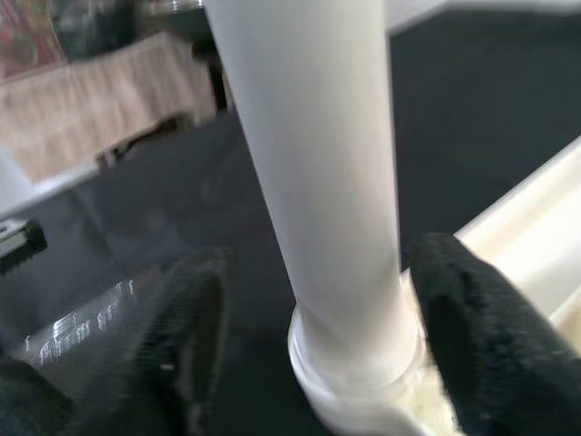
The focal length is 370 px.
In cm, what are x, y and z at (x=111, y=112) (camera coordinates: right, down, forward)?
(-43.0, -24.1, 86.5)

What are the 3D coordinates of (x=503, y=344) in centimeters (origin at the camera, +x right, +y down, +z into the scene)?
(3.5, 2.2, 6.2)

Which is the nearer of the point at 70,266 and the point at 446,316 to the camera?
the point at 446,316

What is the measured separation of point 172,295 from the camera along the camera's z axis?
0.242 feet

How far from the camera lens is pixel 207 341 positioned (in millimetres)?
77

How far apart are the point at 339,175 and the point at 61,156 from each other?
0.935 m

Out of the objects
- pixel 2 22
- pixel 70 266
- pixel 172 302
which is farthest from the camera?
pixel 2 22

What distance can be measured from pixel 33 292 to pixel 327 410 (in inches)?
9.86

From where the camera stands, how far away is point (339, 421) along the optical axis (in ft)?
0.462

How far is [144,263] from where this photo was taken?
28.2cm

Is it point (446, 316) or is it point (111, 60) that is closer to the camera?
point (446, 316)

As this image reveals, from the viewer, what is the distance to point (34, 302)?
0.270 metres

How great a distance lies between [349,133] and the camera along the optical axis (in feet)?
0.283

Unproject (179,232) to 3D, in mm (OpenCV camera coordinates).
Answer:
(-94, 15, 305)

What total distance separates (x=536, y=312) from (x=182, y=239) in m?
0.267

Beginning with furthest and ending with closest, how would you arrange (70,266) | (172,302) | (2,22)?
(2,22), (70,266), (172,302)

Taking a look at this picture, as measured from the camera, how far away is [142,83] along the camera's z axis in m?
0.879

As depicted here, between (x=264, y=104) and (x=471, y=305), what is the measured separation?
60mm

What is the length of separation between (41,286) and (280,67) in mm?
292

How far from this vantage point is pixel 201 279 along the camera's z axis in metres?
0.082

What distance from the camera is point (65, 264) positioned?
29.7 cm

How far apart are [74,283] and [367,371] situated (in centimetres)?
24.2

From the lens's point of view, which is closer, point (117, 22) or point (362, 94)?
point (362, 94)
